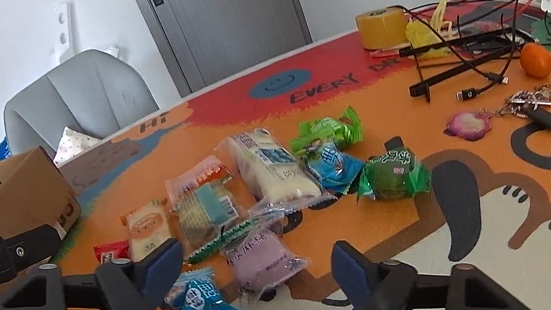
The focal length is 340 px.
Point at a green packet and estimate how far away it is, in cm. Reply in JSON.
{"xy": [395, 174], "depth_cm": 20.9}
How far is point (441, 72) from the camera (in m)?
0.353
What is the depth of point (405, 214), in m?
0.217
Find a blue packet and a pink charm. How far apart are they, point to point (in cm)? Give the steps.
Blue packet: at (335, 168), depth ≈ 26.0 cm
Pink charm: at (466, 125), depth ≈ 26.0 cm
Gap in the image plane ≈ 13.2 cm
Depth gap = 26.0 - 26.0 = 0.0 cm
Total distance = √(gap in the image plane² + depth gap²) = √(13.2² + 0.0²) = 13.2 cm
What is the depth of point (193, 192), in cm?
28.9
